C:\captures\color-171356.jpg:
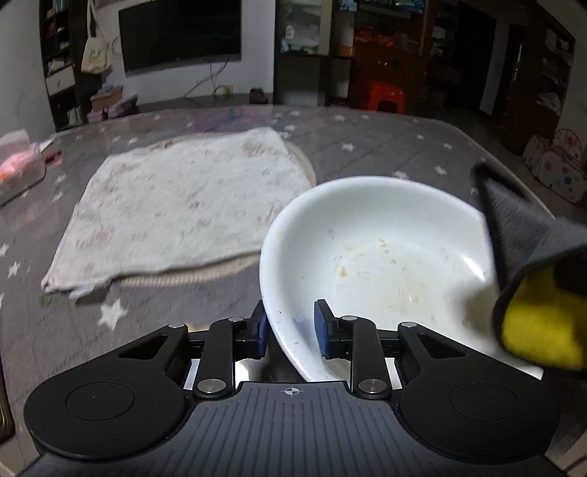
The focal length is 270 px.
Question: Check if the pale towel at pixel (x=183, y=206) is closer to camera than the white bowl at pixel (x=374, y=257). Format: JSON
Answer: {"result": false}

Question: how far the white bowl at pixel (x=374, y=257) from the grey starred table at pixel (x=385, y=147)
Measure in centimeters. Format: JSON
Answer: {"result_cm": 28.6}

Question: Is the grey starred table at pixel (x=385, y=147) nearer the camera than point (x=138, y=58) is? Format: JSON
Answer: {"result": true}

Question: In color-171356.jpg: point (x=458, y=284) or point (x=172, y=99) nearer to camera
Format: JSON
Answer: {"result": "point (x=458, y=284)"}

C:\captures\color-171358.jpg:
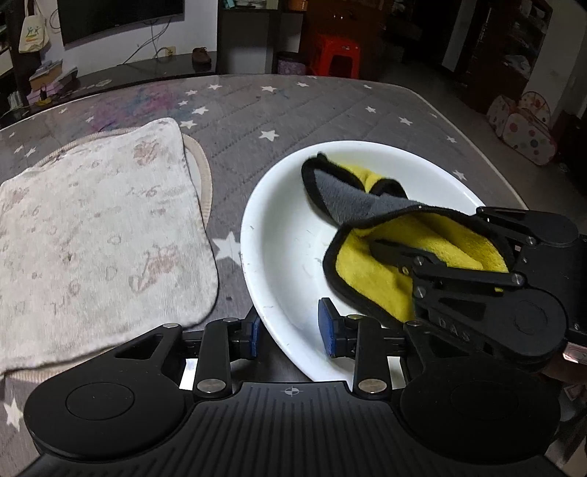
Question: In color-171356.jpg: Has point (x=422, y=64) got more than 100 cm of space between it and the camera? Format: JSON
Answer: {"result": true}

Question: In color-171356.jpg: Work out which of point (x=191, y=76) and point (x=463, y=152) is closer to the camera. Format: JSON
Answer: {"result": "point (x=463, y=152)"}

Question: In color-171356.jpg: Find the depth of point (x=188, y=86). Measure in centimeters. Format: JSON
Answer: {"result_cm": 195.4}

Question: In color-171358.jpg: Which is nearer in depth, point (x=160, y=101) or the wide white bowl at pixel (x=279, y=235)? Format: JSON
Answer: {"result": "wide white bowl at pixel (x=279, y=235)"}

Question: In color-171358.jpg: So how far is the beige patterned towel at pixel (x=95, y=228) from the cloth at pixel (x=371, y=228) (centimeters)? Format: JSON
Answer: {"result_cm": 22.8}

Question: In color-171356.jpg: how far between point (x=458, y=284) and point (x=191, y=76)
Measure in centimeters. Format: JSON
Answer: {"result_cm": 242.6}

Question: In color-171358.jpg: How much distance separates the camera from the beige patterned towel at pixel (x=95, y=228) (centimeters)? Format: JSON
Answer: {"result_cm": 19.7}

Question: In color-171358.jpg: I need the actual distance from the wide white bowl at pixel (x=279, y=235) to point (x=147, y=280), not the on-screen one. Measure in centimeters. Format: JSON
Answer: {"result_cm": 10.0}

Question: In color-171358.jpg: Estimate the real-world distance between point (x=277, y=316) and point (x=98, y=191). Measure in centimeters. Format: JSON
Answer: {"result_cm": 22.9}

